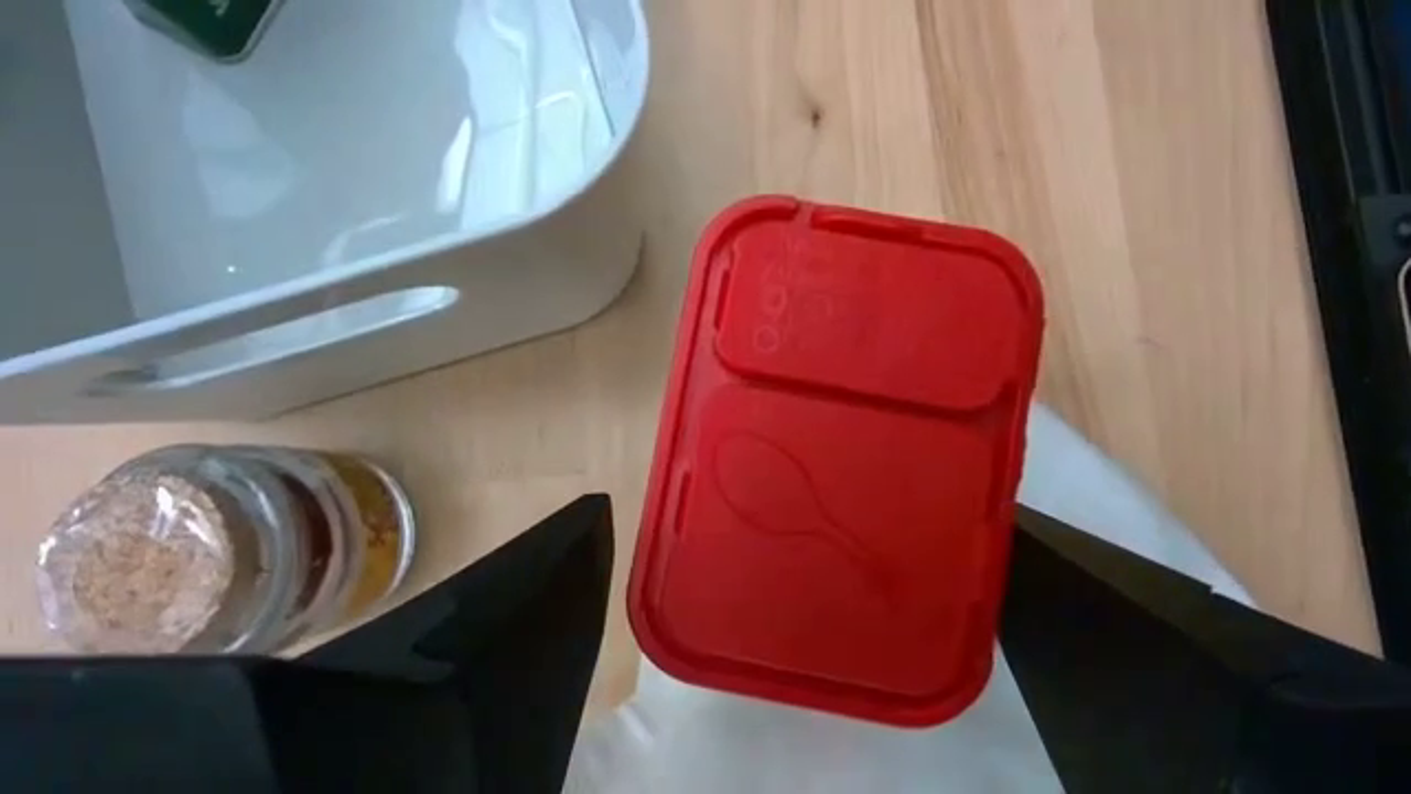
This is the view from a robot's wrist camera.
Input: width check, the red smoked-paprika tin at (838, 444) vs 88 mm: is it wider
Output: No
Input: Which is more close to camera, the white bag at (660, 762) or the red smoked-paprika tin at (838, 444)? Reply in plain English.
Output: Pretty sure it's the red smoked-paprika tin.
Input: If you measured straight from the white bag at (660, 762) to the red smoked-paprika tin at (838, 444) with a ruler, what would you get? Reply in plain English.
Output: It's about 86 mm.
